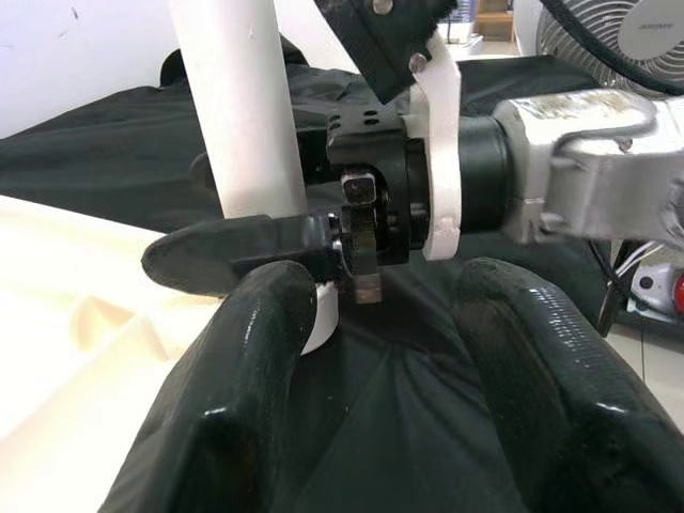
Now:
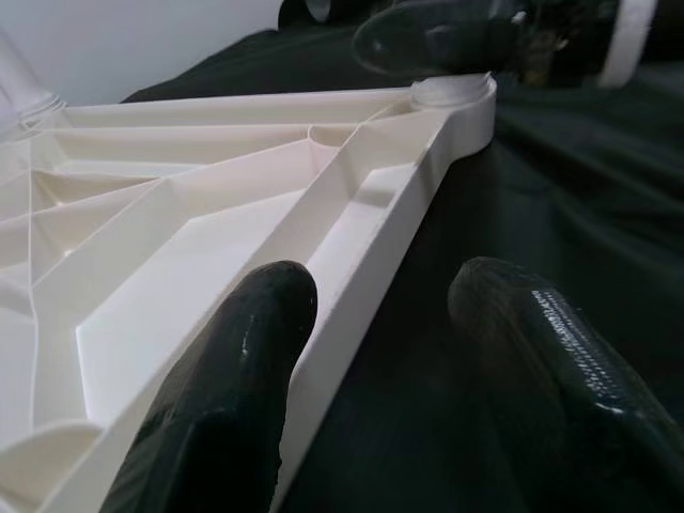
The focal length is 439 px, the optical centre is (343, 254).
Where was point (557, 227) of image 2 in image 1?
[403, 398]
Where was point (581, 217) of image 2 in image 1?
[430, 385]
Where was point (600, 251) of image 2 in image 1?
[445, 436]
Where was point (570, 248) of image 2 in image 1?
[414, 430]
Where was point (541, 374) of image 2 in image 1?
on the gripper
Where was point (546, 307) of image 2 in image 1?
on the gripper
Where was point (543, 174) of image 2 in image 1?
[396, 322]
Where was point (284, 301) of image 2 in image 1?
on the gripper
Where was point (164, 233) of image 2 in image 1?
out of view
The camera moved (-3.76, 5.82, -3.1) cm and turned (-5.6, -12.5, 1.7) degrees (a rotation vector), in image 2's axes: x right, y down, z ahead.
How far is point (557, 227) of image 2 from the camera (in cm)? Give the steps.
Match in image 1: (403, 398)
Lens distortion: small
With the camera's turn undone = (403, 398) rotated by (5.6, 12.5, -1.7) degrees = (506, 355)
Parallax in y = 355 - 227 = 128 px
Pixels from centre = 355 - 254 = 101 px
Depth = (focal length · move down - pixels from centre · move ahead) / parallax = (439 · 5.82 - 101 · (-3.1)) / 128 = (2554.98 - (-313.1)) / 128 = 2868.08 / 128 = 22.4 cm
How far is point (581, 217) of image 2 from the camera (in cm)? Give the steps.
Match in image 1: (430, 385)
Lens distortion: small
With the camera's turn undone = (430, 385) rotated by (5.6, 12.5, -1.7) degrees = (536, 343)
Parallax in y = 343 - 217 = 126 px
Pixels from centre = 343 - 254 = 89 px
Depth = (focal length · move down - pixels from centre · move ahead) / parallax = (439 · 5.82 - 89 · (-3.1)) / 126 = (2554.98 - (-275.9)) / 126 = 2830.88 / 126 = 22.5 cm
